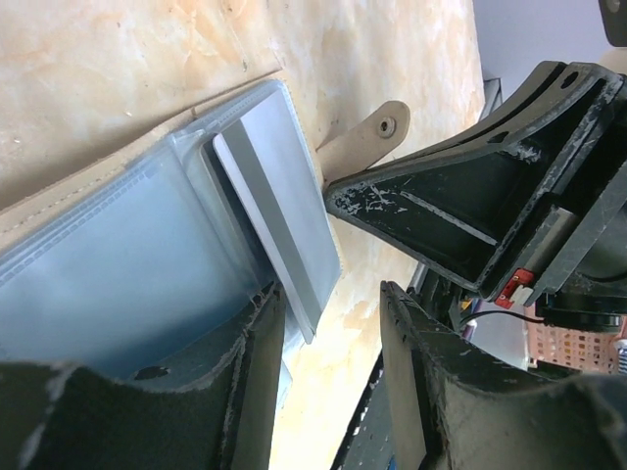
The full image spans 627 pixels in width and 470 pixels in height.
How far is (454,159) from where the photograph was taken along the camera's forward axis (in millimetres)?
175

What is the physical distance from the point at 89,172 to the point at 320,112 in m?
0.12

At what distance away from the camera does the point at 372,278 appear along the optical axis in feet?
0.84

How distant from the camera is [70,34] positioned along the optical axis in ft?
0.35

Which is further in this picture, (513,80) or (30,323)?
(513,80)

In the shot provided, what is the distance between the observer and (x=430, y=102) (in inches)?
13.26

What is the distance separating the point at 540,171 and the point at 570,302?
166 millimetres

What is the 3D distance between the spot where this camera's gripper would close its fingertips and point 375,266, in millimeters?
115

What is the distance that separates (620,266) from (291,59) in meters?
0.17

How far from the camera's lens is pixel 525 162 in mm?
169

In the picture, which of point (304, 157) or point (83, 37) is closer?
point (83, 37)

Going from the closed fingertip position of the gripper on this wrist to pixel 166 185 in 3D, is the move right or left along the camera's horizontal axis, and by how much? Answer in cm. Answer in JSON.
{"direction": "left", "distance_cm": 4.5}

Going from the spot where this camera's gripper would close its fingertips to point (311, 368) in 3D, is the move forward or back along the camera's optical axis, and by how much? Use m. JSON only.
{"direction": "forward", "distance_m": 0.053}

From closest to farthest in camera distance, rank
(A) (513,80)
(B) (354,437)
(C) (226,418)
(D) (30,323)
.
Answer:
(C) (226,418) → (D) (30,323) → (B) (354,437) → (A) (513,80)

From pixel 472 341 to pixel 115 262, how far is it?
0.42 m

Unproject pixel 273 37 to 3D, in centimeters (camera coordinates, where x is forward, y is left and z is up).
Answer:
(17.4, 1.6, 8.1)

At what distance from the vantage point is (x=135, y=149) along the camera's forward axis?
0.12 m

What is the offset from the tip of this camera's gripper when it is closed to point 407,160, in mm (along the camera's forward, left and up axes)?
(41, -36, 53)

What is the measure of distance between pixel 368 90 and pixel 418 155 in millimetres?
75

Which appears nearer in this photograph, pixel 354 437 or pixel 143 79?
pixel 143 79

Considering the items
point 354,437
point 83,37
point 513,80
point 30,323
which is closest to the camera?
point 30,323

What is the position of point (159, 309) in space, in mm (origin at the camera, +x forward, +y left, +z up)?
(112, 40, -20)

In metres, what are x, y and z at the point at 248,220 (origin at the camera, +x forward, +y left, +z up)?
(0.137, 0.021, 0.005)

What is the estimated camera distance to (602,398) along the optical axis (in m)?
0.03

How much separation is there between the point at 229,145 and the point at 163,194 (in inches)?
0.97

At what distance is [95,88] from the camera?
0.374 feet

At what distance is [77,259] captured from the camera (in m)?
0.10
